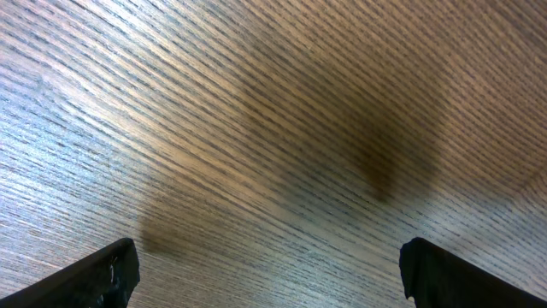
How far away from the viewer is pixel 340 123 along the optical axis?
0.095 metres

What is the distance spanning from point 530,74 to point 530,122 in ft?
0.060

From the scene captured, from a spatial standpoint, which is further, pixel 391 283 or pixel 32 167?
pixel 391 283

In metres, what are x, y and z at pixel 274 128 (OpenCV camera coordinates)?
(0.000, -0.009, 0.093)

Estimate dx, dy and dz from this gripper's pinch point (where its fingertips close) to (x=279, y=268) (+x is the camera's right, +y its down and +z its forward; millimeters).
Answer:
(3, 13, 18)

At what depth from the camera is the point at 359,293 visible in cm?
12.3

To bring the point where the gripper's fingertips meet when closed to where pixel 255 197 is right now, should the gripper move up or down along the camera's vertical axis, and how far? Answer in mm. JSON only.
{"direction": "up", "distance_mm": 18}

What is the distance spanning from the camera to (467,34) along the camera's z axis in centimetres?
8.9

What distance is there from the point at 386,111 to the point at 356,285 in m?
0.077

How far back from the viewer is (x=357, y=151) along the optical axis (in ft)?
0.326

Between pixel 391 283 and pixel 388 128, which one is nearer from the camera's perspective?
pixel 388 128

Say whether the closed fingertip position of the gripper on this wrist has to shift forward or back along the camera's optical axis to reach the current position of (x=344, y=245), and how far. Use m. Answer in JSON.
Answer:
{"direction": "forward", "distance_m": 0.018}

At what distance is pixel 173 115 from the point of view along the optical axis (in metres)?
0.088

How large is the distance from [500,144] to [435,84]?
0.126 ft

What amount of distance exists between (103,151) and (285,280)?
8.5 centimetres

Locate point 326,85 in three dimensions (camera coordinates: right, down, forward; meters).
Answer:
(0.017, -0.023, 0.090)

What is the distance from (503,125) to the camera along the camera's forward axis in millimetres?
101

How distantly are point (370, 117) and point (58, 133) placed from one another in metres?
0.102

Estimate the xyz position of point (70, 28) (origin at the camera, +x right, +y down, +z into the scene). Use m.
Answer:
(-0.057, -0.035, 0.077)

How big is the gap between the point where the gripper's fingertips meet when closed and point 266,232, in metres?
0.013

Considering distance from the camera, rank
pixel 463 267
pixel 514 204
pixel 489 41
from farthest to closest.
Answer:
pixel 514 204 → pixel 489 41 → pixel 463 267

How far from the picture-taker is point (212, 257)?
0.356 feet

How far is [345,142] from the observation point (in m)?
0.098

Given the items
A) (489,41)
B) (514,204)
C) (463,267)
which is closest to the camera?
(463,267)

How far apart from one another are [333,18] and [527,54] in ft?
0.227

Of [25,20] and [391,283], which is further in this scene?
[391,283]

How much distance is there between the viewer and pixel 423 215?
11.2 cm
